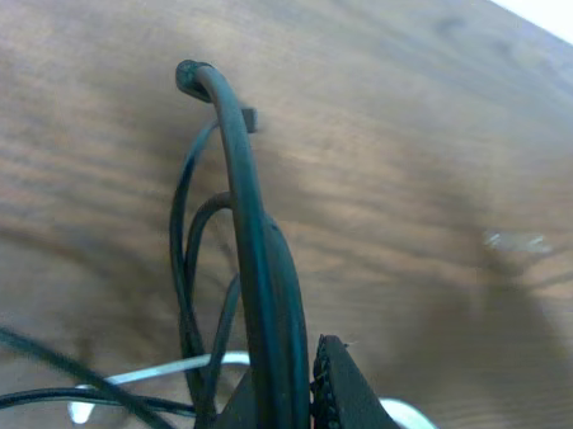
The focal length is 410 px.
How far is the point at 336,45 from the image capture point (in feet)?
1.085

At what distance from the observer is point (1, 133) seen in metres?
0.206

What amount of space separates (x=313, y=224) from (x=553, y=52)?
0.452 m

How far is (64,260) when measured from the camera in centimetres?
20.0

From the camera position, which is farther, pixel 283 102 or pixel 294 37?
pixel 294 37

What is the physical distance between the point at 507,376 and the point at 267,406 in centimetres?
30.0

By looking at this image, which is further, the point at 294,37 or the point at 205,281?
the point at 294,37

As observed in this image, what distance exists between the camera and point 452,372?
0.276 m

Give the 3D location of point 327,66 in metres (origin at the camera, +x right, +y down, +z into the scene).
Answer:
(0.032, -0.115, 0.318)

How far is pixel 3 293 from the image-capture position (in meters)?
0.185

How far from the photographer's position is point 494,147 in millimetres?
381

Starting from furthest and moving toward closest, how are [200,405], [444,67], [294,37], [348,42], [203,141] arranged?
1. [444,67]
2. [348,42]
3. [294,37]
4. [203,141]
5. [200,405]

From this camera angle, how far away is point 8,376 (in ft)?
0.580

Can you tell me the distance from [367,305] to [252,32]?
0.207 metres

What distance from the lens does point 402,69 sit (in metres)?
0.358

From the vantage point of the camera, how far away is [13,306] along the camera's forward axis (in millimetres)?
185

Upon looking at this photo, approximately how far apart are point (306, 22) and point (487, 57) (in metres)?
0.224

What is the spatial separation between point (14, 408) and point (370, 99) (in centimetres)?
29.4

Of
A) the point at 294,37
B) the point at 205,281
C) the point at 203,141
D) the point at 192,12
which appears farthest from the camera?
the point at 294,37

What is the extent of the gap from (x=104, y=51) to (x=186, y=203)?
102 millimetres

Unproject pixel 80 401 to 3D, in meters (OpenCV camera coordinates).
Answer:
(-0.091, 0.083, 0.183)

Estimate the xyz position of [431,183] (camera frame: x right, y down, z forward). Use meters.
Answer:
(0.117, -0.025, 0.327)

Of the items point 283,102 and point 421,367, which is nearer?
point 421,367
